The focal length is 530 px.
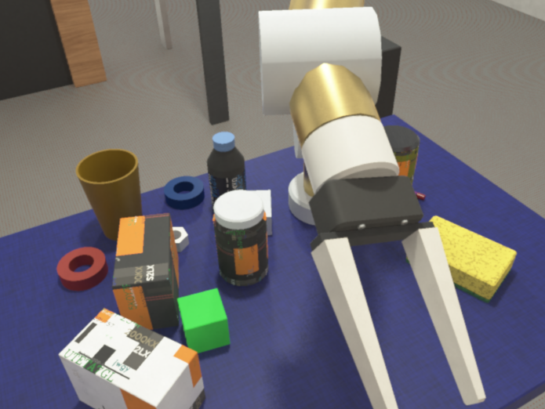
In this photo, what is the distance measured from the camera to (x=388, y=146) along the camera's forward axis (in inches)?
14.26

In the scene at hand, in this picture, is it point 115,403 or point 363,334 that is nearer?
point 363,334

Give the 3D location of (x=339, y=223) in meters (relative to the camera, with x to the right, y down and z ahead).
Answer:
(0.043, 0.012, 0.332)

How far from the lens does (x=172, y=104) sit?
9.406 ft

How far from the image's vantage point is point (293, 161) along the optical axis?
2.908 feet

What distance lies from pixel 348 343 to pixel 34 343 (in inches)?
17.40

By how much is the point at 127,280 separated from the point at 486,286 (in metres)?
0.418

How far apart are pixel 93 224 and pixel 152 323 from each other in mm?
226

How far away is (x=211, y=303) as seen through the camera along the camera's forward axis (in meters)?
0.593

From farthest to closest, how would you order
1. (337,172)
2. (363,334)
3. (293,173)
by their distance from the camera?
1. (293,173)
2. (337,172)
3. (363,334)

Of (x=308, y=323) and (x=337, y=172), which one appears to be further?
(x=308, y=323)

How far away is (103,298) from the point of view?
2.177 feet

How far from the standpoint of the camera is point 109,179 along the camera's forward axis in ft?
2.453

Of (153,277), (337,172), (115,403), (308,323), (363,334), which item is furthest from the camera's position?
(308,323)

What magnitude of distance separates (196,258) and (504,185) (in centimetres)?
189.6

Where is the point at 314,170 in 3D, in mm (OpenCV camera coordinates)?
(29, -24, 362)

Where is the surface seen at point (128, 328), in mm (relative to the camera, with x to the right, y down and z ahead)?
(-144, 124, 526)

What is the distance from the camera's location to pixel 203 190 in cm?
80.6

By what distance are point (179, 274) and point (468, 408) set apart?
37.5 cm

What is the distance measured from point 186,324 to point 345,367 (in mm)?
181

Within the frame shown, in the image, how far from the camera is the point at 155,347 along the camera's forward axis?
50.8cm

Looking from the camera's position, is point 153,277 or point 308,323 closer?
point 153,277

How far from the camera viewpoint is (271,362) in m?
0.587
